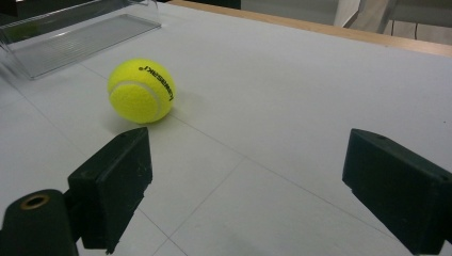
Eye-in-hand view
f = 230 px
(1) The tennis ball at 140,88 — how wide is it in reality (m)? Reply in plain English.
Solution: My estimate is 0.063 m.
